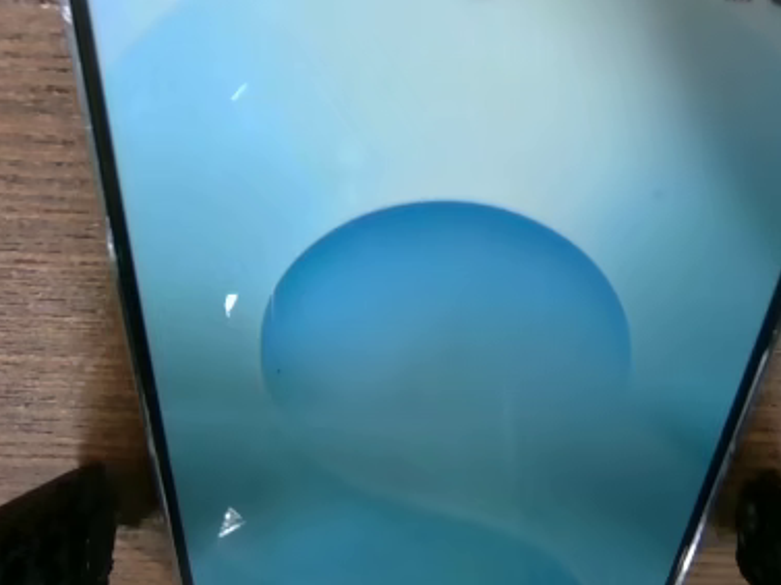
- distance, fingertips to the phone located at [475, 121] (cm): 5.7
